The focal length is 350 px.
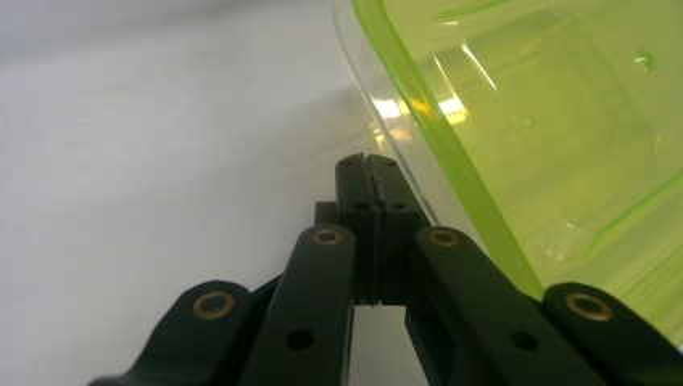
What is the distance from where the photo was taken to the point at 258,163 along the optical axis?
115mm

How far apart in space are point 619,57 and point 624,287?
10.5 cm

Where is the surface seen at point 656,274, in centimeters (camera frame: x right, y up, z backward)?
(12.8, -3.3, -14.0)

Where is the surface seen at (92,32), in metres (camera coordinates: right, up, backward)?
(-0.081, 0.052, -0.113)

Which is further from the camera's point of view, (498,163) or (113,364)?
(498,163)

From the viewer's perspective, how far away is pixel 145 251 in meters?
0.102

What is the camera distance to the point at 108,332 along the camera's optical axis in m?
0.096

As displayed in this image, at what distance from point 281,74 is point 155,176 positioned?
5.4 centimetres

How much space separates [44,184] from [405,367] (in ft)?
0.402

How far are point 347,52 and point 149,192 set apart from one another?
0.080m

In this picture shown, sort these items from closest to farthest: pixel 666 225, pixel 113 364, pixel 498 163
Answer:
1. pixel 113 364
2. pixel 498 163
3. pixel 666 225

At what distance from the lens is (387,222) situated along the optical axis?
0.079m

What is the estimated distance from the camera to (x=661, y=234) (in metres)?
0.145

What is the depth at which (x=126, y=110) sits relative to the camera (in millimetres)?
109

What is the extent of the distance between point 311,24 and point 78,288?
115mm

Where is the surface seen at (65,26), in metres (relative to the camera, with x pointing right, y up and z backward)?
(-0.089, 0.054, -0.112)

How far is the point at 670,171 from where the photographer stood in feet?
0.512

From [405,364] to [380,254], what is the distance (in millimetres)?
52

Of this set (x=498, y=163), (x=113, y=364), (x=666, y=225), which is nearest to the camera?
(x=113, y=364)

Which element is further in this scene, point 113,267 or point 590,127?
point 590,127

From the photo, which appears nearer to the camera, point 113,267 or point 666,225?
point 113,267

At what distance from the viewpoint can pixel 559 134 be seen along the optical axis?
139 millimetres

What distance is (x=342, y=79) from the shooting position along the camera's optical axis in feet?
0.404
